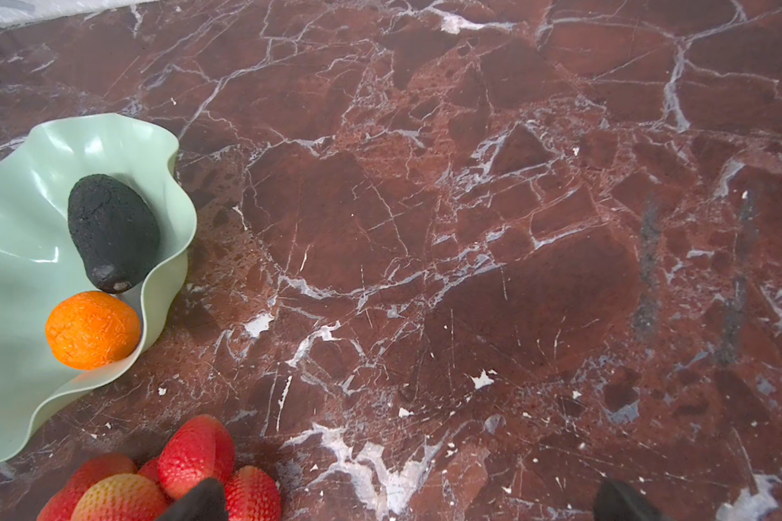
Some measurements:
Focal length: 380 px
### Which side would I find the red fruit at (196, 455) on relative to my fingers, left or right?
Left

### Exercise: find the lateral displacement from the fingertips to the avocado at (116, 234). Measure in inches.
Left by 7.7 inches

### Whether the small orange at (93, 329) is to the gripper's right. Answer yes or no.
No

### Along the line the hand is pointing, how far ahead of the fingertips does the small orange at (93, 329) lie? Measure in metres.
0.142 metres

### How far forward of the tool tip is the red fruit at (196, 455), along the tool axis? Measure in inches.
2.7 inches

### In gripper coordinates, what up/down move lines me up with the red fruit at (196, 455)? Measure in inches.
Down by 2.6 inches

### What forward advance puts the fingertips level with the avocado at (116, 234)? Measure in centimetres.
18.5 centimetres

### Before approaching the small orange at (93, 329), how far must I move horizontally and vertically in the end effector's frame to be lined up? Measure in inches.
Left by 7.8 inches, down by 1.8 inches

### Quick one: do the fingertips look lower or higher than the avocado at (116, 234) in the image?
Lower

